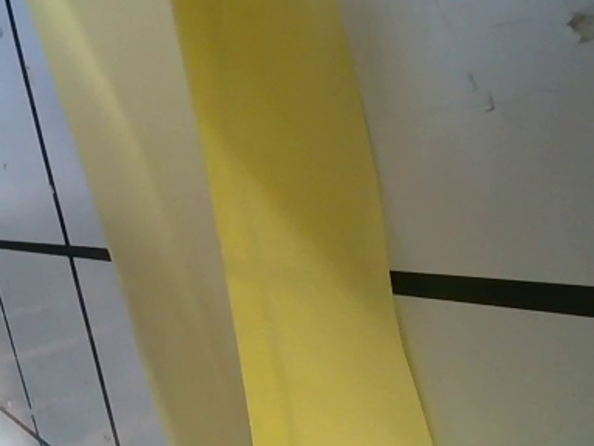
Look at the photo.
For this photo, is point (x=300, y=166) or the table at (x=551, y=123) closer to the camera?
The table at (x=551, y=123).
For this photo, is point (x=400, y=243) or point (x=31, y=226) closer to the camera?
Point (x=400, y=243).
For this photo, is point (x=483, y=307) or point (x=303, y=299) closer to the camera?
Point (x=483, y=307).
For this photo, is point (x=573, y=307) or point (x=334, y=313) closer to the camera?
Point (x=573, y=307).
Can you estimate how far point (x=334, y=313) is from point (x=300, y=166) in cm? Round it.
About 3 cm.
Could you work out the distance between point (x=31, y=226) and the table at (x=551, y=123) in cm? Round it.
About 19 cm.
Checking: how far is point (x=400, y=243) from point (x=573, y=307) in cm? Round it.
About 3 cm.
